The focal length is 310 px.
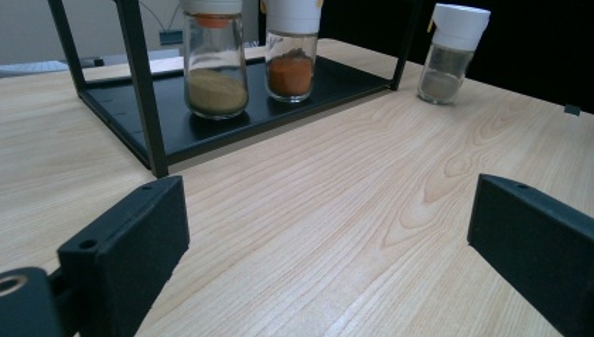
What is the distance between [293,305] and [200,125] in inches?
8.57

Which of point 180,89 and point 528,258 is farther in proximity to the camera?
point 180,89

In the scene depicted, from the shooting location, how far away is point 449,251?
230 millimetres

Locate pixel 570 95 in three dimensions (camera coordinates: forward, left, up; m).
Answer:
(0.696, -0.622, 0.166)

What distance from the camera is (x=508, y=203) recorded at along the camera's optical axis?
0.08 m

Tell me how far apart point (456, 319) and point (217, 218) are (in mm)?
173

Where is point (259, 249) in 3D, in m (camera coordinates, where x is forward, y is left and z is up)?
(0.213, 0.026, -0.057)

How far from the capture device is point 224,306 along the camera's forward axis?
177mm

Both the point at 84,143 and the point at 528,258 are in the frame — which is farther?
the point at 84,143

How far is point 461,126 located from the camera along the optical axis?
0.42 metres

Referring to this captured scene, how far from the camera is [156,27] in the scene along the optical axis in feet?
4.83

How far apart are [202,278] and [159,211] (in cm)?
12.6

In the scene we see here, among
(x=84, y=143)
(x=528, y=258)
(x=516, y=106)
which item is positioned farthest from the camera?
(x=516, y=106)

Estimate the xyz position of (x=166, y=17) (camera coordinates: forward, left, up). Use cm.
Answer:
(146.8, 63.4, 73.0)

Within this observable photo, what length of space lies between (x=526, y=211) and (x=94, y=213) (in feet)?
0.84

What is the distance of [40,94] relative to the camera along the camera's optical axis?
37.0cm

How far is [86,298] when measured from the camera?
0.06 metres

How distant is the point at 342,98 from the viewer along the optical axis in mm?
419

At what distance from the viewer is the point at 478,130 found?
415 mm

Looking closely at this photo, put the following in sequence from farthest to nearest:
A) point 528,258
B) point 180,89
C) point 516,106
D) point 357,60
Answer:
point 357,60
point 516,106
point 180,89
point 528,258

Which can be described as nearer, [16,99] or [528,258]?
[528,258]

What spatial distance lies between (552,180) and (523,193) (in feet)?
1.08

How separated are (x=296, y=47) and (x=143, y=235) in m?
0.34
